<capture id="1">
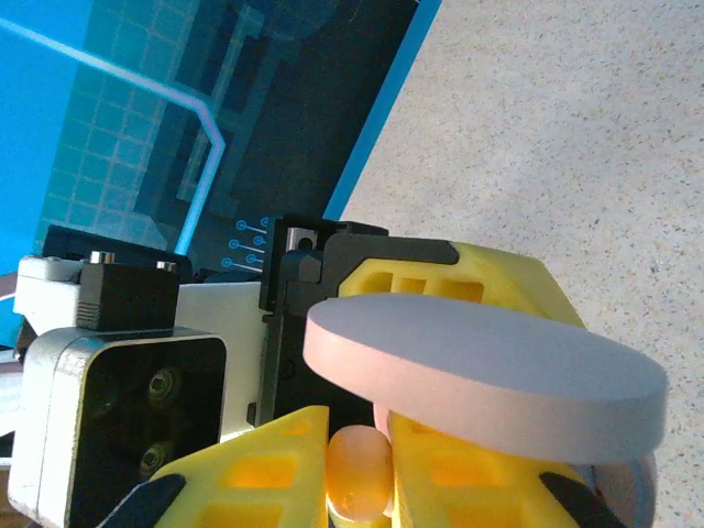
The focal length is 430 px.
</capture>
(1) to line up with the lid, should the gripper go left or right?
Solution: Right.
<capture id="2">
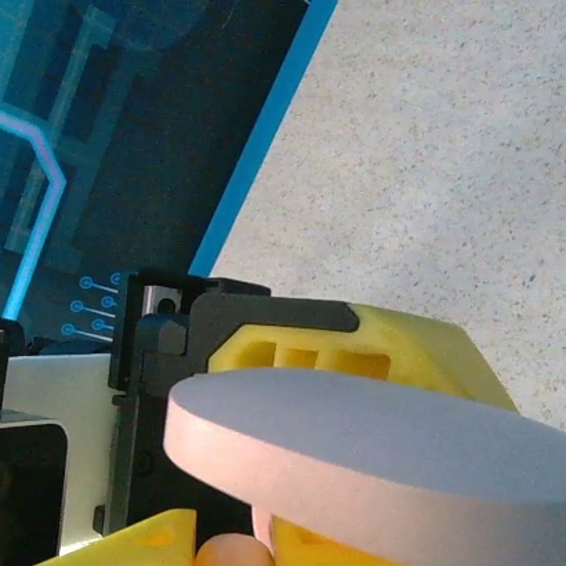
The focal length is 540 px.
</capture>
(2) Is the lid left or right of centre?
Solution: Right.
